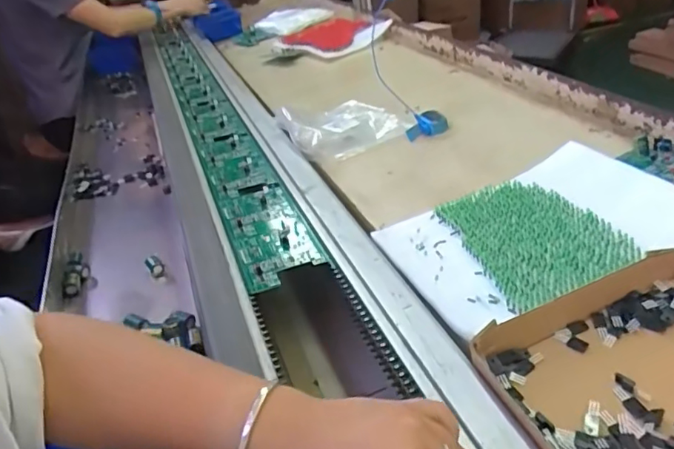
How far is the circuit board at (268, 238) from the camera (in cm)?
68.3
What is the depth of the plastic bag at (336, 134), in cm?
92.7
